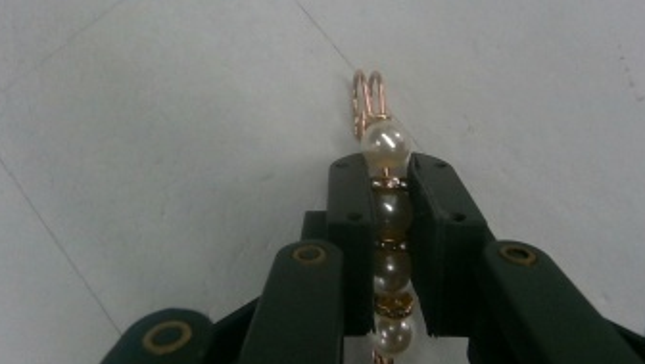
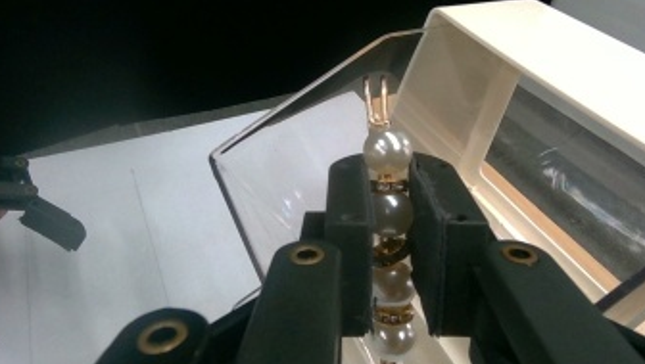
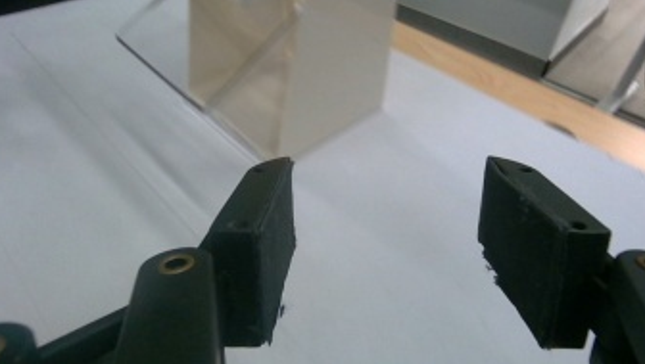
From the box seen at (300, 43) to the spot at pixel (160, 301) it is 23.4 centimetres.
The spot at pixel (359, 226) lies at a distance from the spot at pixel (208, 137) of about 15.6 centimetres.
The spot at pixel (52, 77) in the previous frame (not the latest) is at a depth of 58.3 centimetres.
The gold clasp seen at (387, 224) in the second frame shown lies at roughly 9.5 centimetres from the camera.
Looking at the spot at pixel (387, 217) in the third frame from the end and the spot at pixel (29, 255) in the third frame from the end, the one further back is the spot at pixel (29, 255) in the third frame from the end.
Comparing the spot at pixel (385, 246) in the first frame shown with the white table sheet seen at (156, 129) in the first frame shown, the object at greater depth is the white table sheet seen at (156, 129) in the first frame shown.
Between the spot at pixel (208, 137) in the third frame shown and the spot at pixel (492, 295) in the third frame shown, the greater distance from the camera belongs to the spot at pixel (208, 137) in the third frame shown.
